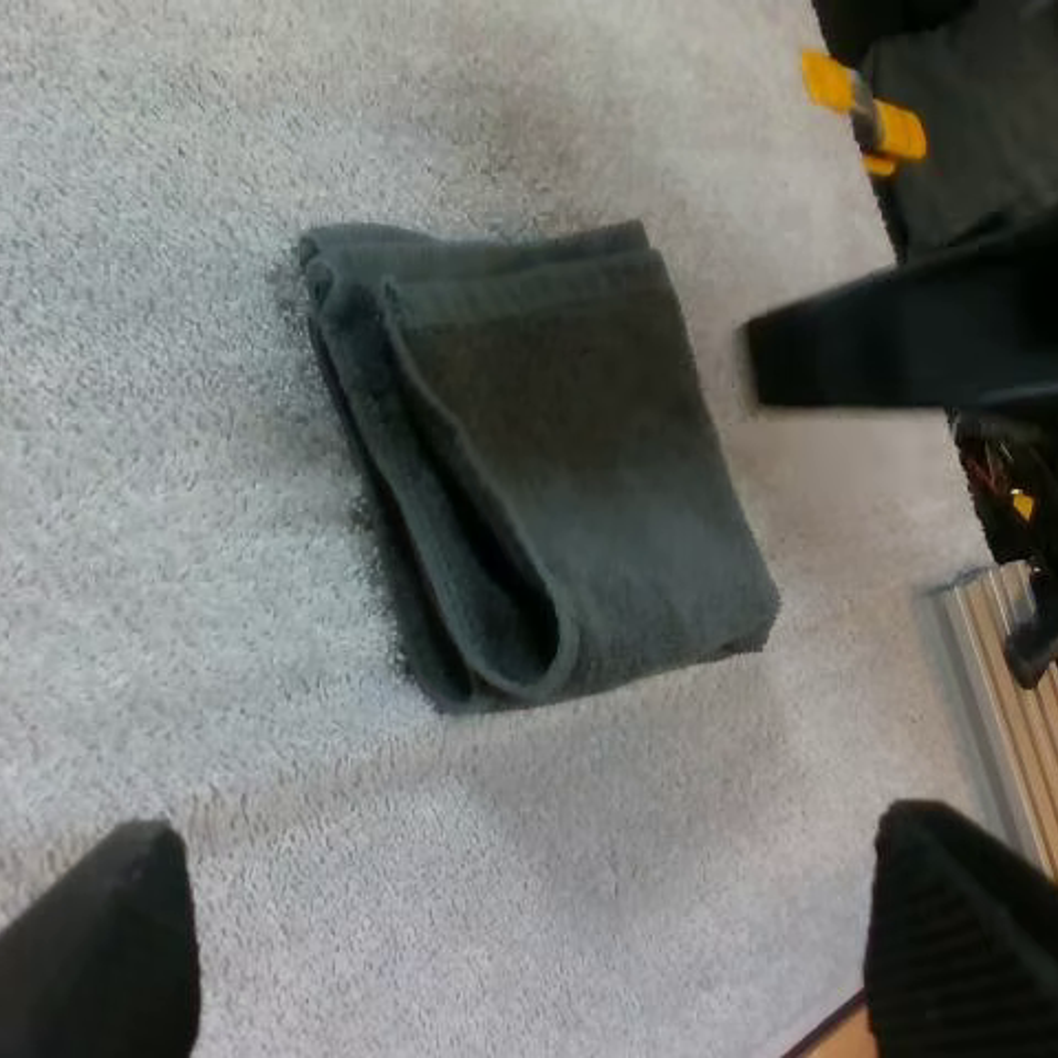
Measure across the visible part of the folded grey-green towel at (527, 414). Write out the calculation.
Actual size ≈ 14.8 cm
Endpoints: (469, 242), (619, 687)
Size in pixels = sqrt((619 - 469)^2 + (687 - 242)^2) = 470 px
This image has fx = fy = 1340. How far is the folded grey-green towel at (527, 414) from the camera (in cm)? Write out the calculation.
Depth = focal length * actual size / size in pixels = 1340 * 14.8 / 470 = 42.2 cm
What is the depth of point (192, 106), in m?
0.365
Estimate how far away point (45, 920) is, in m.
0.082
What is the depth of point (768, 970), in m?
0.443
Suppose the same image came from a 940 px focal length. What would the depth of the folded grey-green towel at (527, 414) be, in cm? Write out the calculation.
Depth = focal length * actual size / size in pixels = 940 * 14.8 / 470 = 29.6 cm
